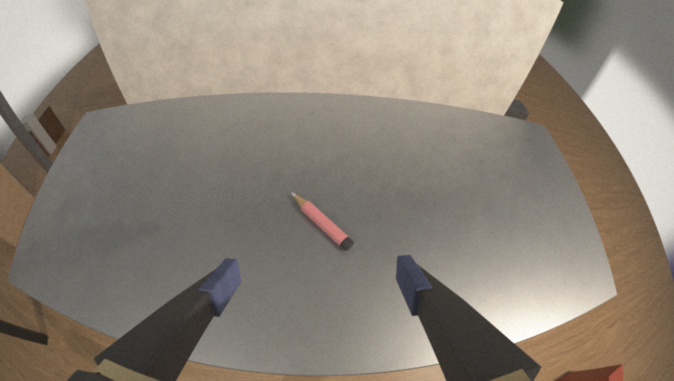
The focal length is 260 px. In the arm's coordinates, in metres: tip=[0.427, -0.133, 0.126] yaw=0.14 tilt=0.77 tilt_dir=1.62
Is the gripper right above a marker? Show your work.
Marker: at (324, 223)
Going straight down, the gripper lands at: (315, 318)
Error right in the image: about 0.012 m
Error up in the image: about 0.128 m
Image right, in the arm's axes = (cos(yaw), sin(yaw)) = (cos(0.14), sin(0.14)) = (0.990, 0.140)
Image up, in the arm's axes = (-sin(yaw), cos(yaw)) = (-0.140, 0.990)
Move = error right * image right + error up * image up = 0.012 * (0.990, 0.140) + 0.128 * (-0.140, 0.990) = (-0.006, 0.128) m
New position = tip + move = (0.427, -0.133) + (-0.006, 0.128) = (0.421, -0.005) m
Distance to move = sqrt((-0.006)^2 + 0.128^2) = 0.128 m
Lined up (within 0.02 m)? 0.128 >= 0.02, so no
